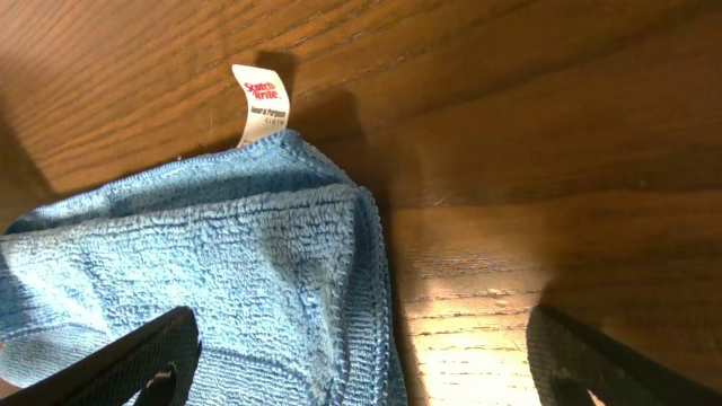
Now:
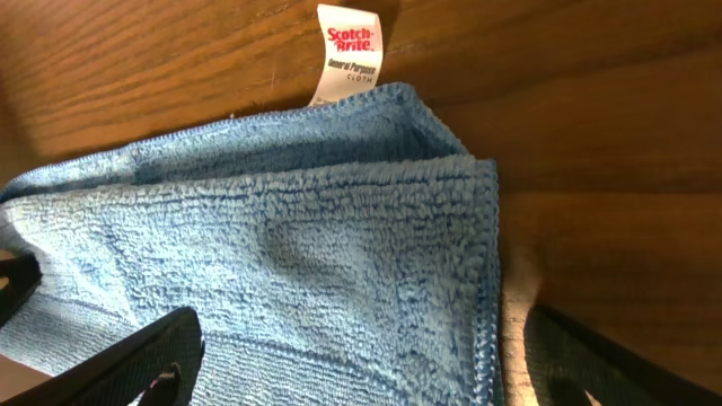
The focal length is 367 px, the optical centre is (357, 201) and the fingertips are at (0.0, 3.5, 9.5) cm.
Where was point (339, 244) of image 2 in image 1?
[259, 260]
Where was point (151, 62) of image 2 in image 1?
[119, 113]
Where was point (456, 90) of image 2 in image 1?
[344, 128]
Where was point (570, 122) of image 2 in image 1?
[426, 150]
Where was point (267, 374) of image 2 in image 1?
[222, 380]
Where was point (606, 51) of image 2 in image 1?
[444, 92]
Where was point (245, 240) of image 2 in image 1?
[189, 261]
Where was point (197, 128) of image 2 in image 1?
[156, 169]
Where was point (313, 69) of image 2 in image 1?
[240, 115]
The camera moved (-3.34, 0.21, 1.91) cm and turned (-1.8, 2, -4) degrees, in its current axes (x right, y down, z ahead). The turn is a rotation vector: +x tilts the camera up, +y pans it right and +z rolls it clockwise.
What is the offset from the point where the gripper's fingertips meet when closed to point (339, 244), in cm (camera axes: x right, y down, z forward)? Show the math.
In image 1: (259, 260)
Lens distortion: small
Corrected for the turn = (259, 260) rotated by (1.8, -2, 4) degrees = (242, 241)
Disparity in x = 242 − 339 = -97 px
Pixels from centre = 242 − 357 = -115 px
Depth = (focal length × move right − pixels from centre × move ahead) ÷ disparity = (367 × (-3.34) − (-115) × 1.91) ÷ (-97) = (-1225.78 − (-219.65)) ÷ (-97) = -1006.13 ÷ (-97) = 10.4 cm
Right of the camera = (x − centre x) × depth ÷ focal length = (339 − 357) × 10.4 ÷ 367 = -0.5 cm
Down from the camera = (y − centre y) × depth ÷ focal length = (244 − 201) × 10.4 ÷ 367 = 1.2 cm
Offset = (right, down, depth) − fingertips = (-0.5, 1.2, 10.4) − (0.0, 3.5, 9.5) = (-0.5, -2.3, 0.9) cm
Between the fingers? no
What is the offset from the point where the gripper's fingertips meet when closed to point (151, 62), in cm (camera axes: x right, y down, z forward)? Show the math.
In image 1: (119, 113)
Lens distortion: small
Corrected for the turn = (119, 113) rotated by (1.8, -2, 4) degrees = (106, 81)
Disparity in x = 106 − 151 = -45 px
Pixels from centre = 106 − 357 = -251 px
Depth = (focal length × move right − pixels from centre × move ahead) ÷ disparity = (367 × (-3.34) − (-251) × 1.91) ÷ (-45) = (-1225.78 − (-479.41)) ÷ (-45) = -746.37 ÷ (-45) = 16.6 cm
Right of the camera = (x − centre x) × depth ÷ focal length = (151 − 357) × 16.6 ÷ 367 = -9.3 cm
Down from the camera = (y − centre y) × depth ÷ focal length = (62 − 201) × 16.6 ÷ 367 = -6.3 cm
Offset = (right, down, depth) − fingertips = (-9.3, -6.3, 16.6) − (0.0, 3.5, 9.5) = (-9.3, -9.8, 7.1) cm
Between the fingers? no
